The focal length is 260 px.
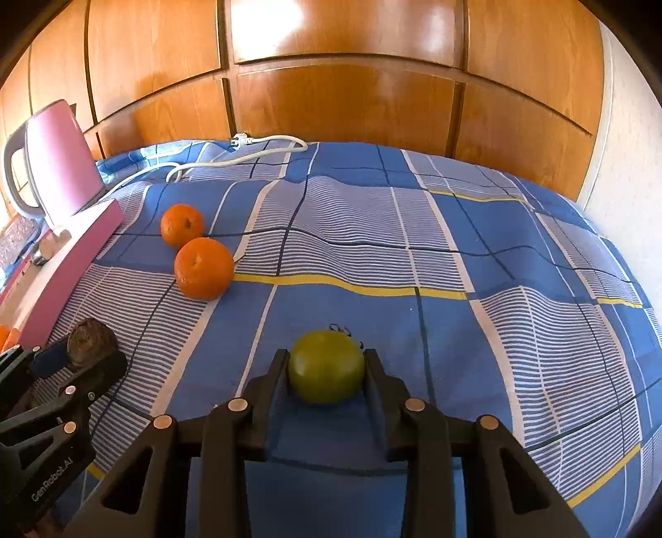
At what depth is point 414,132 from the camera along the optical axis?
1.158ft

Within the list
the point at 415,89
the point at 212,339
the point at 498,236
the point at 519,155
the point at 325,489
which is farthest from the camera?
the point at 519,155

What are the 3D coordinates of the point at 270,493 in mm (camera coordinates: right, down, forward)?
(-22, 82, 75)

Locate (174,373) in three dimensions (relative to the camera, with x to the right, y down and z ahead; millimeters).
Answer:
(-82, 46, 115)

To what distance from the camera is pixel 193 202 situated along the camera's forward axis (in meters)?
0.233

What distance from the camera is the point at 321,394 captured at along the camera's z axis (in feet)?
0.322

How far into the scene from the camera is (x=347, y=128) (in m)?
0.364

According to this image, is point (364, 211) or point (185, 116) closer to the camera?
point (364, 211)

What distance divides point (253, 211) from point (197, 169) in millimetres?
148

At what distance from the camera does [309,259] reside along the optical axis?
178 millimetres

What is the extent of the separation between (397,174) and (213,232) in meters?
0.224

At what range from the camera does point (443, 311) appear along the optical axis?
0.143m

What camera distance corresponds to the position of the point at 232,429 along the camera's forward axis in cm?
6.5

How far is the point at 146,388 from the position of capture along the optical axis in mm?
106

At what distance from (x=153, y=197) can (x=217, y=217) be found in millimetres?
118

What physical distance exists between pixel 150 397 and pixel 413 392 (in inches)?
5.31

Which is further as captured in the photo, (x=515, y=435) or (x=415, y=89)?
(x=415, y=89)

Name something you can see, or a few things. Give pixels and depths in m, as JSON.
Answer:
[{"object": "green tomato", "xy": [326, 366], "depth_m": 0.098}]
